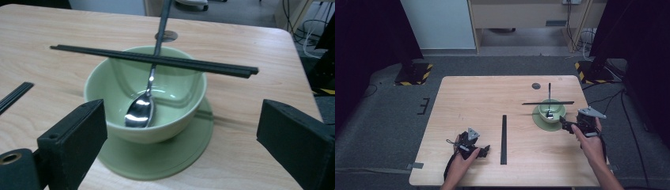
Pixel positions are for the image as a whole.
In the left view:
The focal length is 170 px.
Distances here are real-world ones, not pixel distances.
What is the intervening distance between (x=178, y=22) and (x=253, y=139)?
0.31m

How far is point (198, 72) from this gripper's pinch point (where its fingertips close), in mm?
81

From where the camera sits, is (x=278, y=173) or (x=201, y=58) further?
(x=201, y=58)

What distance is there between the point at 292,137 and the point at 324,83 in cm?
134.3

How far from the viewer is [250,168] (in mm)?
178

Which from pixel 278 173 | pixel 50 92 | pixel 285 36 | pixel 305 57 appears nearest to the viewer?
pixel 278 173

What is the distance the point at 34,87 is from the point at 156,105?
0.685 ft

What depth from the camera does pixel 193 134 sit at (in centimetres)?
20.2

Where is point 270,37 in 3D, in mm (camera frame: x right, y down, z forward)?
(209, -115, 343)

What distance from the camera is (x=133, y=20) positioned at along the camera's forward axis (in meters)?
0.42

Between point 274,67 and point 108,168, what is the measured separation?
286 millimetres

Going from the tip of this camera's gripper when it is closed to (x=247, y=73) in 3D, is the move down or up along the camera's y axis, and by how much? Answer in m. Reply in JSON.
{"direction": "up", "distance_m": 0.026}

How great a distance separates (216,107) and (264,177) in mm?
96

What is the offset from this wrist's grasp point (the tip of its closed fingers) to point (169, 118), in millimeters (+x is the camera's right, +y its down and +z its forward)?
(-6, 22, 96)

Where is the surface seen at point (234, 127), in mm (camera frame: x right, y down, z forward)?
(83, 41, 210)

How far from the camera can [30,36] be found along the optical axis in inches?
15.45

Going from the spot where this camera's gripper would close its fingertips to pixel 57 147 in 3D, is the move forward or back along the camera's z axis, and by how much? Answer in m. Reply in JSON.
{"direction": "back", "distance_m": 0.056}

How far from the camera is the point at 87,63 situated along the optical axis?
312 millimetres

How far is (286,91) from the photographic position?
0.25 metres

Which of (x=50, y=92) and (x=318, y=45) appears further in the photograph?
(x=318, y=45)

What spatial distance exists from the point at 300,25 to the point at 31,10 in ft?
6.27

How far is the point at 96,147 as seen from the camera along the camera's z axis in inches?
3.15

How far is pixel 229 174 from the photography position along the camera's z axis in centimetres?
17.5

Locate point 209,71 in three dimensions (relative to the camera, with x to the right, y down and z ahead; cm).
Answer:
(4.2, -2.3, 17.3)

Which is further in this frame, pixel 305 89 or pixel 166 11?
pixel 305 89

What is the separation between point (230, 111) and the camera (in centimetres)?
22.7

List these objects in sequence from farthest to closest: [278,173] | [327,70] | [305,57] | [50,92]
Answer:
[305,57] → [327,70] → [50,92] → [278,173]
